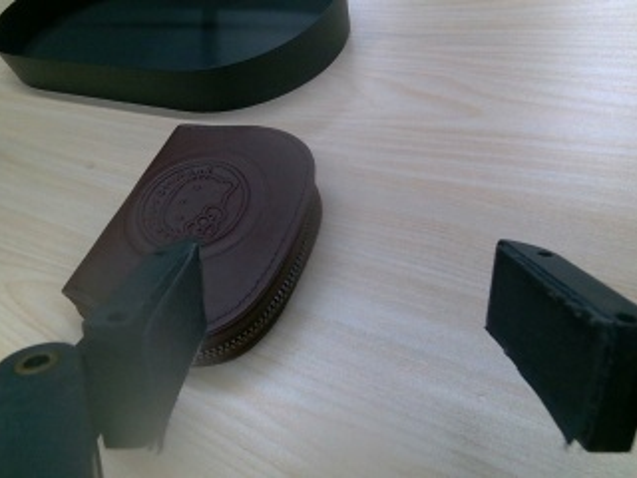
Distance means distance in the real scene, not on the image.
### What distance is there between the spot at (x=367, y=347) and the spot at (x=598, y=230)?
10.3 cm.

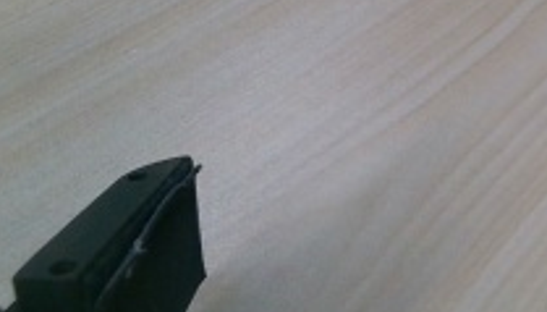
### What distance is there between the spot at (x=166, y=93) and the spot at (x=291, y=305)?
6.1 cm.

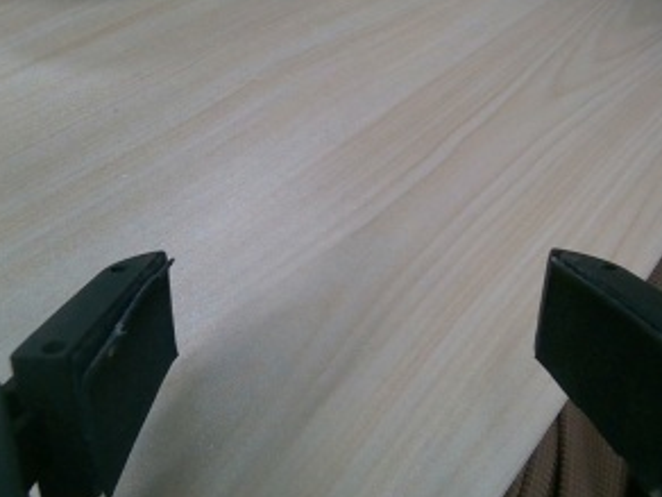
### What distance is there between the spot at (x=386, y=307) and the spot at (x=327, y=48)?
10.4 cm.

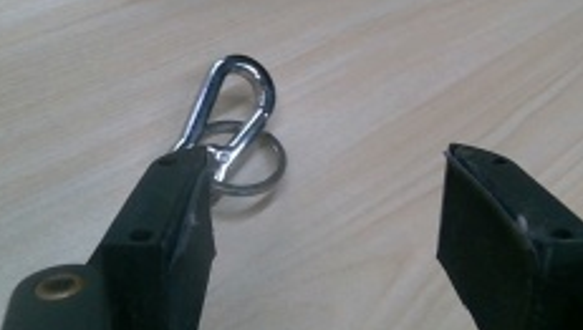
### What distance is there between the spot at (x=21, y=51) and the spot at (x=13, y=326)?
12.3 cm.

